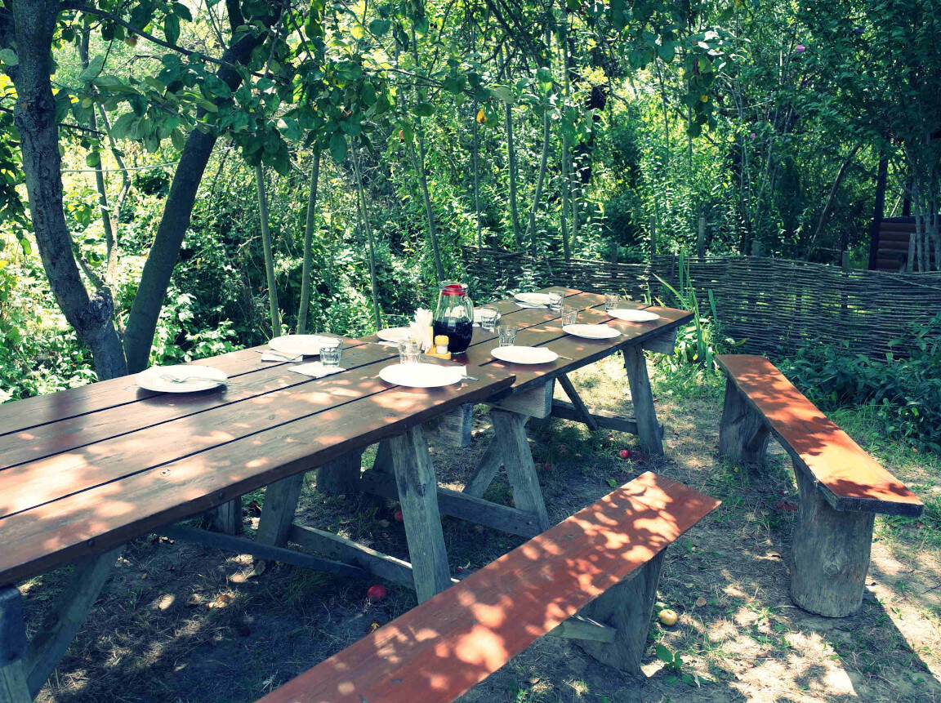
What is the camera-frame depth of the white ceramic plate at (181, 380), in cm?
240.8
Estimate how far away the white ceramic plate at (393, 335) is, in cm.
311.7
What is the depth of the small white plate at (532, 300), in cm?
394.5
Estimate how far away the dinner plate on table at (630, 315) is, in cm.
376.0
